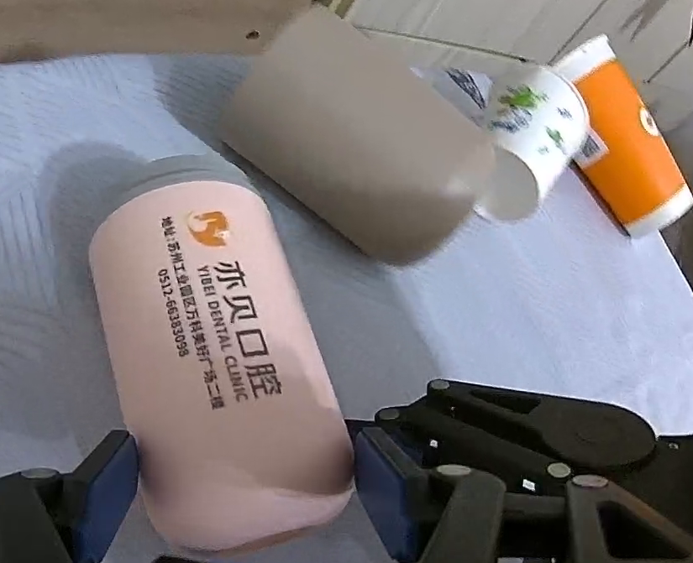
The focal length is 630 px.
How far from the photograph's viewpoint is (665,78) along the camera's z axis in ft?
3.547

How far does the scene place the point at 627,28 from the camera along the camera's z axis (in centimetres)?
84.4

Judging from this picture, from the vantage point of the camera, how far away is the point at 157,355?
0.506 feet

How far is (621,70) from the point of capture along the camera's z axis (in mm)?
409

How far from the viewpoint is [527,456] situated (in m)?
0.178

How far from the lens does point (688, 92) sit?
1204 millimetres

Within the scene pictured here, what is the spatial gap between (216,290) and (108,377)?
6.6 centimetres

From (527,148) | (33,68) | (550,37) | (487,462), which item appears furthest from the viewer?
(550,37)

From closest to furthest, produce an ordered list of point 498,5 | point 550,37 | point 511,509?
point 511,509 → point 498,5 → point 550,37

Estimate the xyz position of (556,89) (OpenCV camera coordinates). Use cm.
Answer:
(12.5, -11.0, 34.0)

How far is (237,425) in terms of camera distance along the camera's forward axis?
0.478 feet

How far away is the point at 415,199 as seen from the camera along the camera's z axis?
0.800 feet

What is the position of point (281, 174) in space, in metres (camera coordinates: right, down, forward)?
(-0.026, -0.044, 0.254)

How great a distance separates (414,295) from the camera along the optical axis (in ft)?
0.961

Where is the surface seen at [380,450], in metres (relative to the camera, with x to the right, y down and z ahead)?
(0.008, 0.037, 0.134)

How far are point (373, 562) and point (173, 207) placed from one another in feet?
0.479

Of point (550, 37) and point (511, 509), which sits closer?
point (511, 509)

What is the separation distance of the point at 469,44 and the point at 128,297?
2.247ft

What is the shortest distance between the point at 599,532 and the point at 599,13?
2.842 ft

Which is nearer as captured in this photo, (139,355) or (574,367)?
(139,355)

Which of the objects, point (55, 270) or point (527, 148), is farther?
point (527, 148)

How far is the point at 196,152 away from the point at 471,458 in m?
0.174

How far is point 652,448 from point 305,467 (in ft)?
0.360
